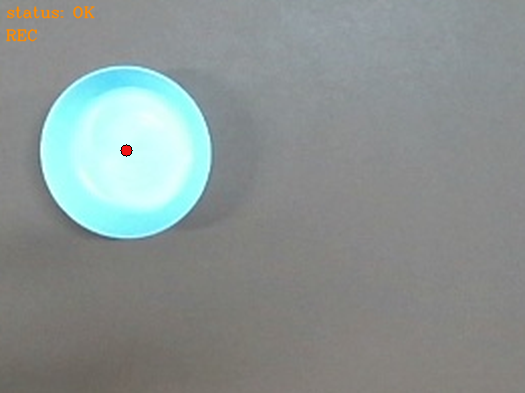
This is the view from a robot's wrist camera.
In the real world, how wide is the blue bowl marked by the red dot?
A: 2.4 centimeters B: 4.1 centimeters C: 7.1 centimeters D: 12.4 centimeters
D
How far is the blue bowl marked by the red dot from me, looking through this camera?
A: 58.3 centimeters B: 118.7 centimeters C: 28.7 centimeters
A
